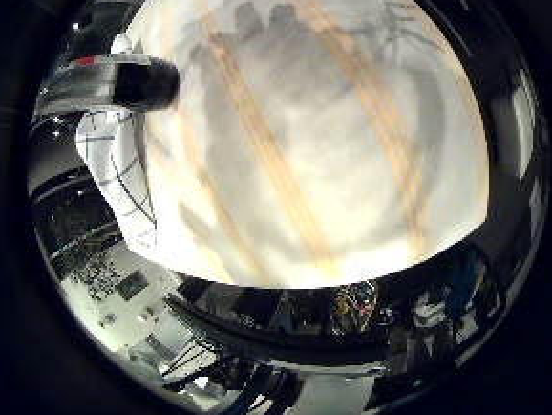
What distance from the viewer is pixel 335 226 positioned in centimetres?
8.6

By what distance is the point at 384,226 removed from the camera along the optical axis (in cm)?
7.4

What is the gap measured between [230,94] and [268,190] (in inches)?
2.68

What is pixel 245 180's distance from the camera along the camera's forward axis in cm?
9.5

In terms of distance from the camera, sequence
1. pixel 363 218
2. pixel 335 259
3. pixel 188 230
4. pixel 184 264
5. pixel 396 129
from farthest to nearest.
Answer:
pixel 184 264 → pixel 188 230 → pixel 335 259 → pixel 363 218 → pixel 396 129

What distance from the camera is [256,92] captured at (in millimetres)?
66

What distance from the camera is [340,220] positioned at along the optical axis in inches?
3.26

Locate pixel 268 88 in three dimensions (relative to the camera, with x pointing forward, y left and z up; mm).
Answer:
(63, 6, 65)

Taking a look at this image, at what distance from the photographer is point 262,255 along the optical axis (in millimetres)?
122

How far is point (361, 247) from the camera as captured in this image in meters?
0.086

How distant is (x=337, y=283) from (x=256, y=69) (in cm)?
16.4

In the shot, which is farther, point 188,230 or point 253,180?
point 188,230

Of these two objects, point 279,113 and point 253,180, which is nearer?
point 279,113

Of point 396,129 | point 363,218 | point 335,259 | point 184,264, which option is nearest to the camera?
point 396,129

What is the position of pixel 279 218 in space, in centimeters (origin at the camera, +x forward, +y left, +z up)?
(9.8, -0.2, -0.8)

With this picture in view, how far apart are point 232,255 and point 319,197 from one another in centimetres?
10.4

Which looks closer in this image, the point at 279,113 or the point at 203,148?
the point at 279,113

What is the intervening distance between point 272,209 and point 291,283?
77 millimetres

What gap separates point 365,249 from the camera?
0.281 ft

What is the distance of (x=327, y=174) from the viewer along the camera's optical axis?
73 millimetres

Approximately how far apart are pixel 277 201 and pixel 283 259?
50 millimetres

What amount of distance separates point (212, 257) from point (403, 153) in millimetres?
191

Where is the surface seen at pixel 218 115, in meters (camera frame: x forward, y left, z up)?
(0.082, 0.041, 0.060)
